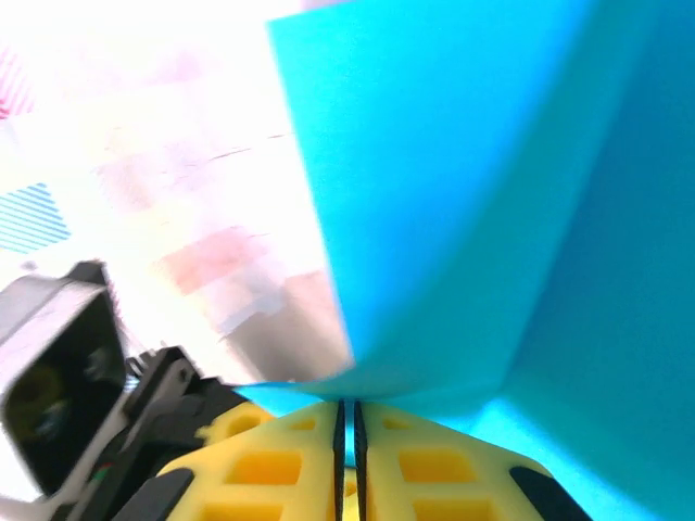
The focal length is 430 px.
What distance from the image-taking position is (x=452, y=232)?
0.251 ft

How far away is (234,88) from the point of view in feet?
0.374

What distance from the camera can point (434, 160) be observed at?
0.073 meters

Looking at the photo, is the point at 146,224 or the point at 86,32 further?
the point at 146,224

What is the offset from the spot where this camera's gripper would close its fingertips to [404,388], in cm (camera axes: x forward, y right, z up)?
(0.3, 1.2, 0.7)

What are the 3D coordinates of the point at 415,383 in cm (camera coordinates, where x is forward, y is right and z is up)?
(9.5, 1.6, -2.7)

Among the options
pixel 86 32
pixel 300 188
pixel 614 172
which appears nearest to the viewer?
pixel 614 172

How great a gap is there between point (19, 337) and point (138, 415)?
2.80 inches

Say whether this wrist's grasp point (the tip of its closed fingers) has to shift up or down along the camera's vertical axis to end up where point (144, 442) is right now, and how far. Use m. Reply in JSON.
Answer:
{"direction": "down", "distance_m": 0.025}

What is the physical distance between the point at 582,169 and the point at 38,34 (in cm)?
29.6

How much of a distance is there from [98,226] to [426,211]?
1.249 feet

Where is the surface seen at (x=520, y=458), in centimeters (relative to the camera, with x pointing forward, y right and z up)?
(6.5, 2.8, -3.0)

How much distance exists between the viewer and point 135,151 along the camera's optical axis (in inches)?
8.01

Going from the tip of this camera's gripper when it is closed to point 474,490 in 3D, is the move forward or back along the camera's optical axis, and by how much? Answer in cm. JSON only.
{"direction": "back", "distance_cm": 3.5}

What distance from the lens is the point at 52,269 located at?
614 mm

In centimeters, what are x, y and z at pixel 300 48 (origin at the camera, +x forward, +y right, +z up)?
(8.5, -0.8, 4.3)

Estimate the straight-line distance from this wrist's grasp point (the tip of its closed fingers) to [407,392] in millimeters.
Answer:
15

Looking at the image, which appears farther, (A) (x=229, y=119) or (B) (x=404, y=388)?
(A) (x=229, y=119)

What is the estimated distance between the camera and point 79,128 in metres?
0.266

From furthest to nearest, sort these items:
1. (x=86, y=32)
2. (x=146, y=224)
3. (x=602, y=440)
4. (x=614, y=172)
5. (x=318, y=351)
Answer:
1. (x=146, y=224)
2. (x=86, y=32)
3. (x=318, y=351)
4. (x=602, y=440)
5. (x=614, y=172)

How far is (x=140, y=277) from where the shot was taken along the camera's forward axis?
0.333m

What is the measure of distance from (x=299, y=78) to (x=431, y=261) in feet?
0.153

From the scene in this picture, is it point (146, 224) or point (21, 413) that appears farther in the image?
point (146, 224)

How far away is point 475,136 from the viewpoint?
0.067 metres

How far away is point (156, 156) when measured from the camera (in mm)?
183

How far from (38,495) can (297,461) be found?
0.085 metres

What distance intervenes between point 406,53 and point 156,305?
1.040ft
